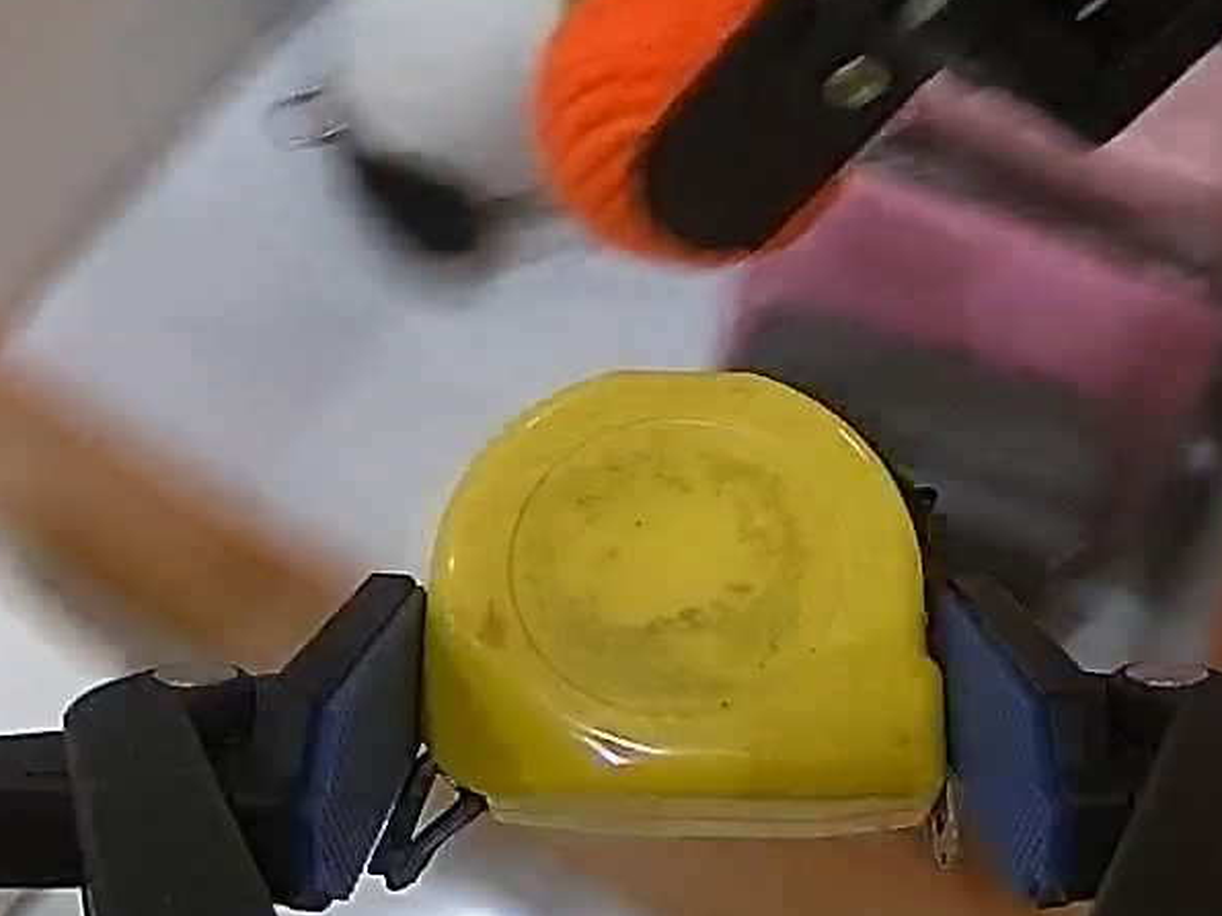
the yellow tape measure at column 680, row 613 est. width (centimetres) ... 5
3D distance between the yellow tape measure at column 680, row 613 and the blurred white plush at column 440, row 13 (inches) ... 10
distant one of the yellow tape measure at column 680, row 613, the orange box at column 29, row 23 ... orange box
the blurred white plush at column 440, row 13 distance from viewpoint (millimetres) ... 354
